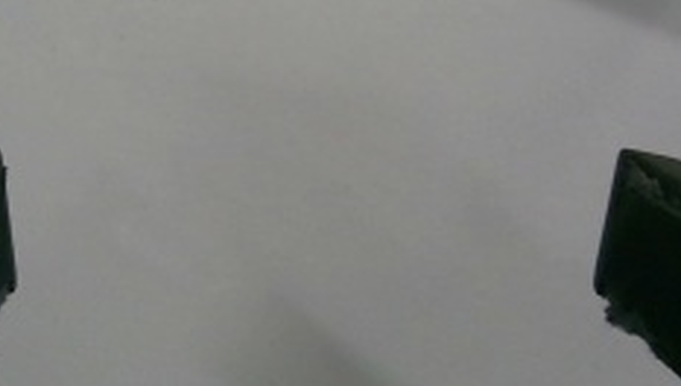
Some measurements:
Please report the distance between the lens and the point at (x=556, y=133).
From where the picture was taken, the point at (x=556, y=133) is about 193 millimeters away.
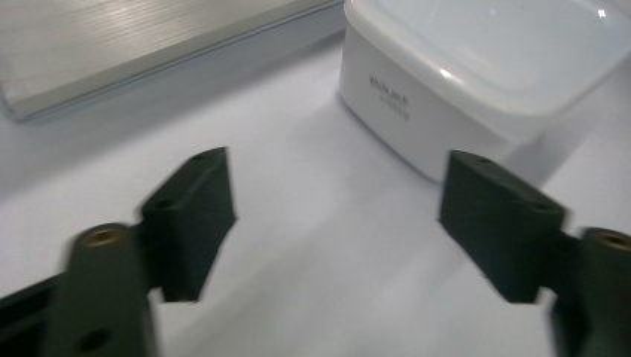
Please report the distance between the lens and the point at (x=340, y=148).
From where the picture was taken, the point at (x=340, y=148) is about 184 millimeters away.
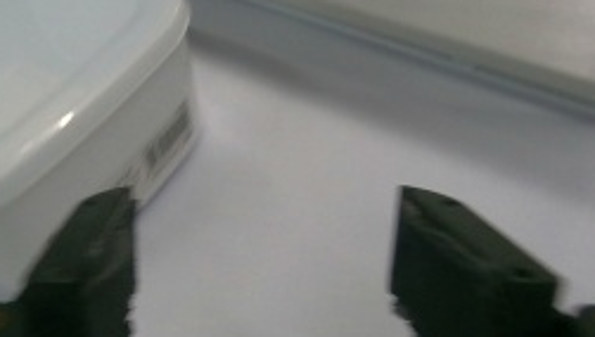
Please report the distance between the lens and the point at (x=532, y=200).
From where the picture was taken, the point at (x=532, y=200) is about 192 millimeters away.
